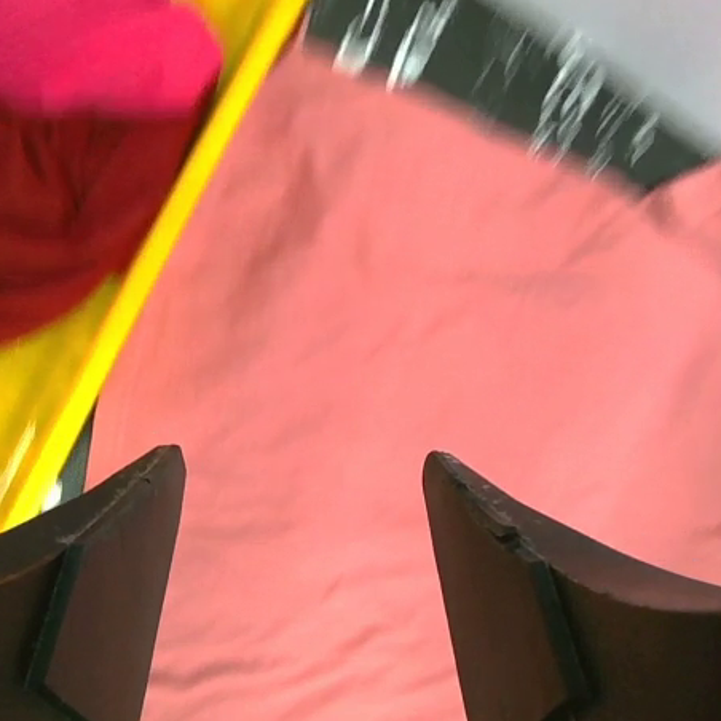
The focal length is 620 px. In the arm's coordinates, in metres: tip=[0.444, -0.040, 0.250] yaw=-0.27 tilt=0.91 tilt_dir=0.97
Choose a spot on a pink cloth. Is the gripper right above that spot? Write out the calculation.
Pink cloth: pixel (51, 56)
Going straight down, the gripper lands at: (152, 410)
Gap right in the image ≈ -0.058 m
Gap up in the image ≈ 0.172 m
Image right, in the arm's axes = (cos(yaw), sin(yaw)) = (cos(-0.27), sin(-0.27)) = (0.964, -0.267)
Image up, in the arm's axes = (-sin(yaw), cos(yaw)) = (0.267, 0.964)
Move = gap right * image right + gap up * image up = -0.058 * (0.964, -0.267) + 0.172 * (0.267, 0.964) = (-0.010, 0.181) m
Target = tip + move = (0.444, -0.040) + (-0.010, 0.181) = (0.434, 0.141) m
Length of the move = sqrt((-0.010)^2 + 0.181^2) = 0.181 m
Lined up (within 0.02 m)? 0.181 >= 0.02, so no
